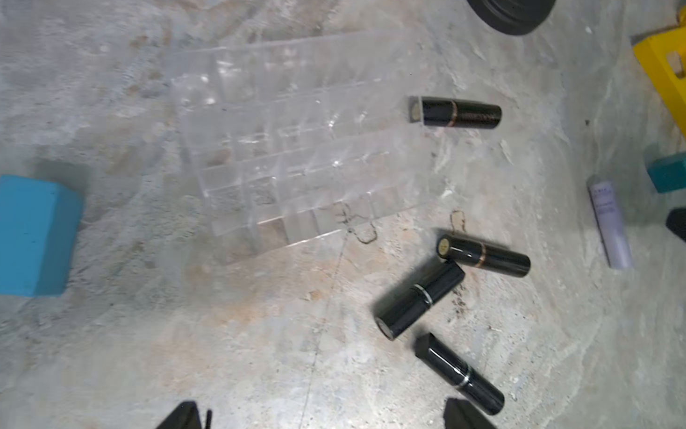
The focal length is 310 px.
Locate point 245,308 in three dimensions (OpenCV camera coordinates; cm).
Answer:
(-6.7, 6.0, 20.6)

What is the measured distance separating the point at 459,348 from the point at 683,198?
13.28 inches

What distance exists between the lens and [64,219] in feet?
0.549

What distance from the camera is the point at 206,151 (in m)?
0.218

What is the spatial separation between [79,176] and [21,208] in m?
0.041

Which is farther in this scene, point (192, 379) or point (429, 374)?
point (429, 374)

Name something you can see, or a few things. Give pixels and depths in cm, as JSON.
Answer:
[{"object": "lipstick", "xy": [458, 374], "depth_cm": 23.1}]

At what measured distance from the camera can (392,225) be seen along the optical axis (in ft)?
0.838

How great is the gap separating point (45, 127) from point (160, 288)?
0.117 meters

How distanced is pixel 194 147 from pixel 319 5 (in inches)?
6.10

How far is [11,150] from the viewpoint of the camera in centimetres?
18.0

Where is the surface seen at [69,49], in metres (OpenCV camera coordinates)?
(-0.179, -0.100, 0.202)

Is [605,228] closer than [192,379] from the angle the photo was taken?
No

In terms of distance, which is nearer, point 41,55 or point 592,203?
point 41,55

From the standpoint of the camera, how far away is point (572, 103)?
350 mm

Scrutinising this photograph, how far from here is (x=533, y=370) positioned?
273 mm

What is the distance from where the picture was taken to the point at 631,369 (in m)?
0.309

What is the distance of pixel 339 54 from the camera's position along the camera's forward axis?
0.269 meters
